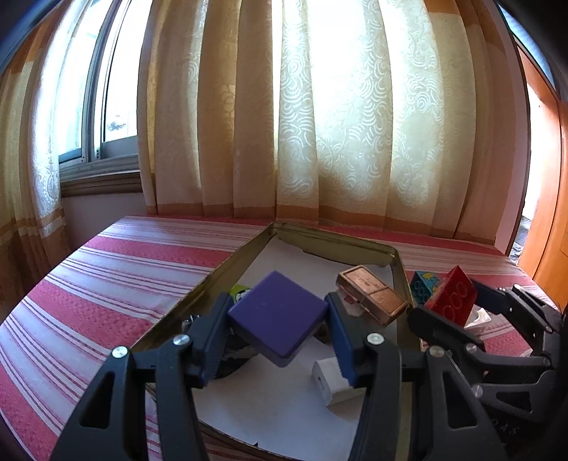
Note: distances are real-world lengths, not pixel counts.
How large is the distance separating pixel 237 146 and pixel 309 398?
412mm

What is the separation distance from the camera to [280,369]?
0.524 ft

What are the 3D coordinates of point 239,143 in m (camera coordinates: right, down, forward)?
(-0.075, -0.193, 0.385)

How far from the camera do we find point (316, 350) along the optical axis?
0.180m

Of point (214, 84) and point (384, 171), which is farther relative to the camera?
point (384, 171)

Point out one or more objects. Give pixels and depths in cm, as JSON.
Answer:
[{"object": "red brick", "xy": [451, 296], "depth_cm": 10.9}, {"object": "gold tin tray", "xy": [212, 274], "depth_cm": 20.0}, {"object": "copper-coloured case", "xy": [373, 294], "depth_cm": 19.2}, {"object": "white adapter", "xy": [333, 382], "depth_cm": 12.7}, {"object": "flat purple square block", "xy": [277, 316], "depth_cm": 10.0}]

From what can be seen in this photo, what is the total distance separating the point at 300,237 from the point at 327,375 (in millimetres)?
227

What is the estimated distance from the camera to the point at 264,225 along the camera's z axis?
1.475 ft

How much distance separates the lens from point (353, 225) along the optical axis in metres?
0.476

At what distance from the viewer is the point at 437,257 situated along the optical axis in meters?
0.376

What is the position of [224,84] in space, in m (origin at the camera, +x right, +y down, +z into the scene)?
(-0.103, -0.305, 0.329)

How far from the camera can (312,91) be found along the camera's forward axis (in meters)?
0.335

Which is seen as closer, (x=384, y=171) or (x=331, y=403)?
(x=331, y=403)

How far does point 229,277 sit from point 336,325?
164mm

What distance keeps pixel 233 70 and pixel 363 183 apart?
354 millimetres

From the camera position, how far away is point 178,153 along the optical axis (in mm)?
393

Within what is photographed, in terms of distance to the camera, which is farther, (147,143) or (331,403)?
(147,143)

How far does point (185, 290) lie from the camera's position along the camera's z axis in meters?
0.248
